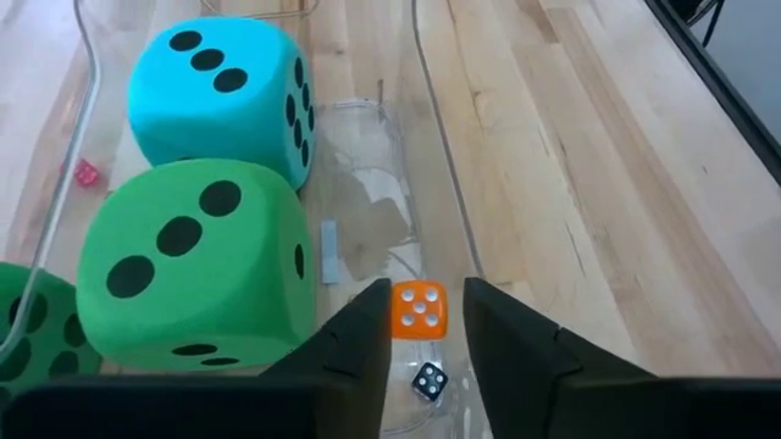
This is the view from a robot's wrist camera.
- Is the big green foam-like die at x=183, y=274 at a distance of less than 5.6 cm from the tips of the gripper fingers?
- No
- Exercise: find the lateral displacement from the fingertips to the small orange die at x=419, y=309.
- Left 0.3 cm
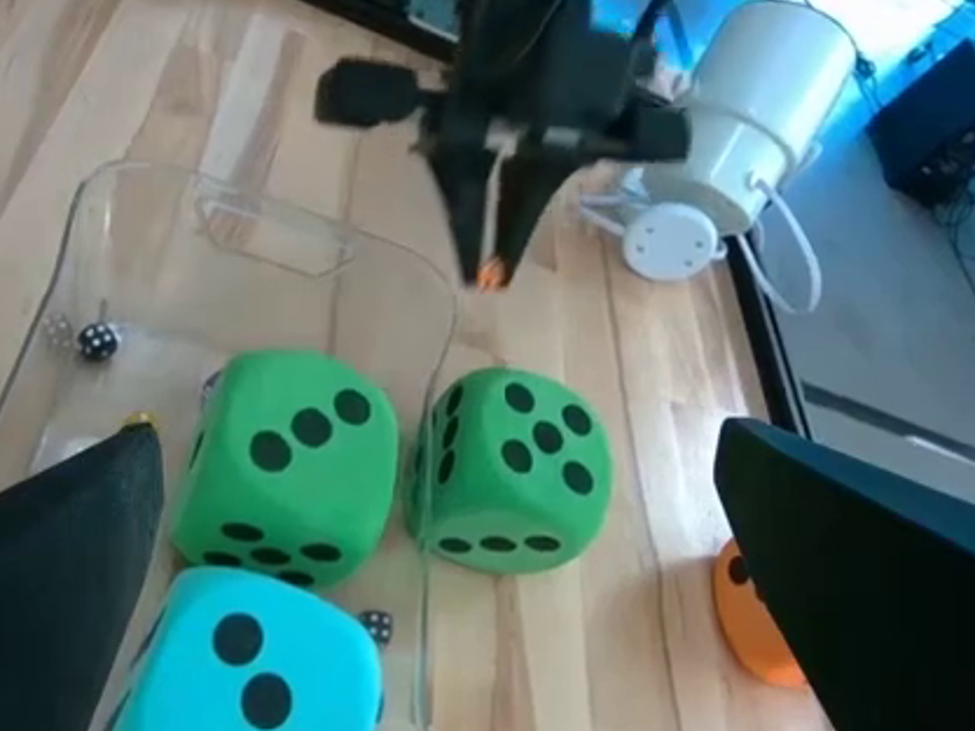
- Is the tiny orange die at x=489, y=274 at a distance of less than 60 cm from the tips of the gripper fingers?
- Yes
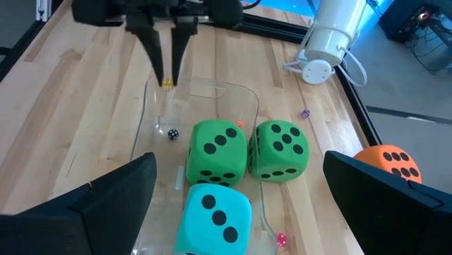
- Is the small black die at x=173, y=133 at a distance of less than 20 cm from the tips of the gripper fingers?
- No
